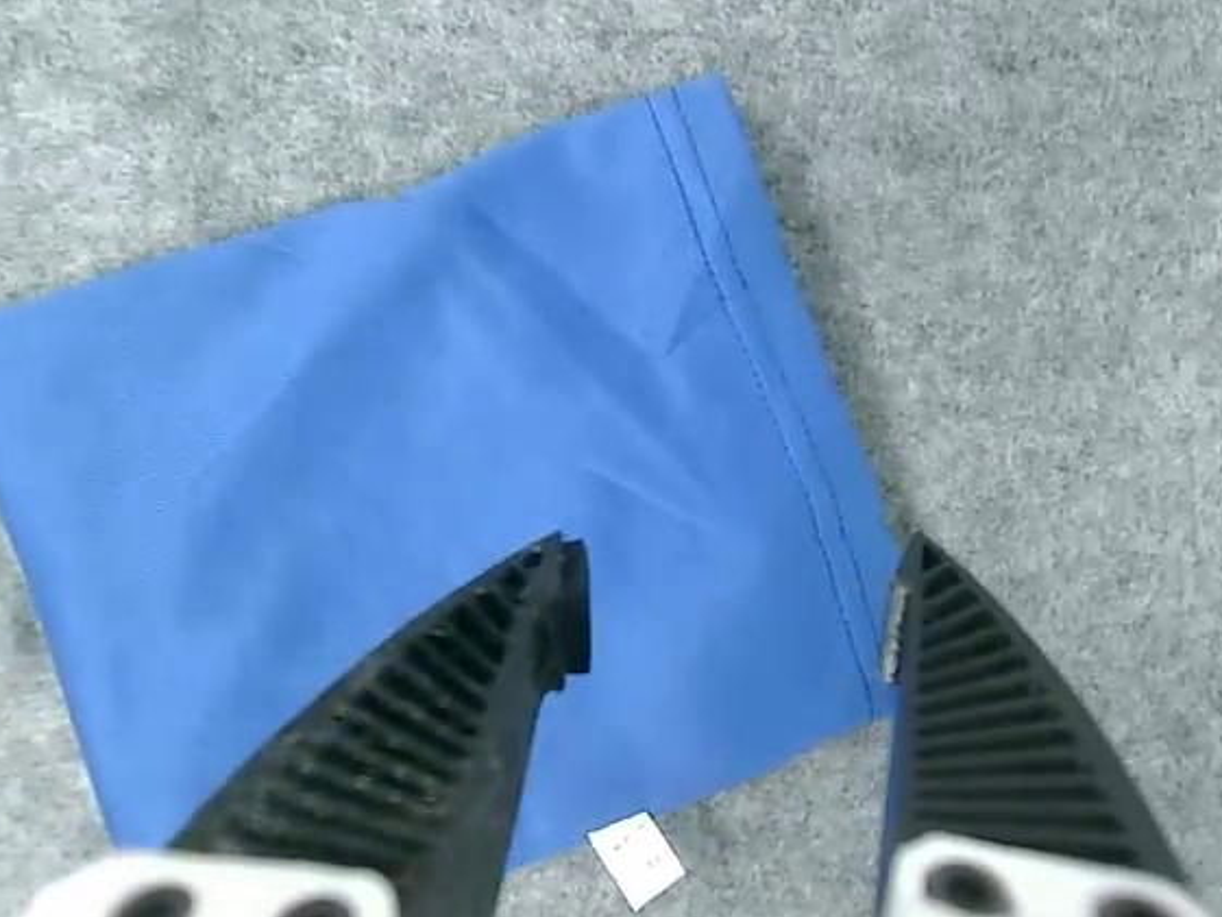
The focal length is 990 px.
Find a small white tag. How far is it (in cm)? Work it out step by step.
Position in the image: (634, 859)
Edges: (616, 821), (661, 893)
Apparent size = sqrt((661 - 616)^2 + (893 - 821)^2) = 85 px
Real size ≈ 1.8 cm
Depth = focal length * real size / apparent size = 990 * 1.8 / 85 = 21.0 cm
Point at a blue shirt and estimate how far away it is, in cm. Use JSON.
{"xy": [401, 423], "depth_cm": 21.4}
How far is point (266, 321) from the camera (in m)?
0.213
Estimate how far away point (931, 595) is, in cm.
12.2
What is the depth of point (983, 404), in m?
0.247
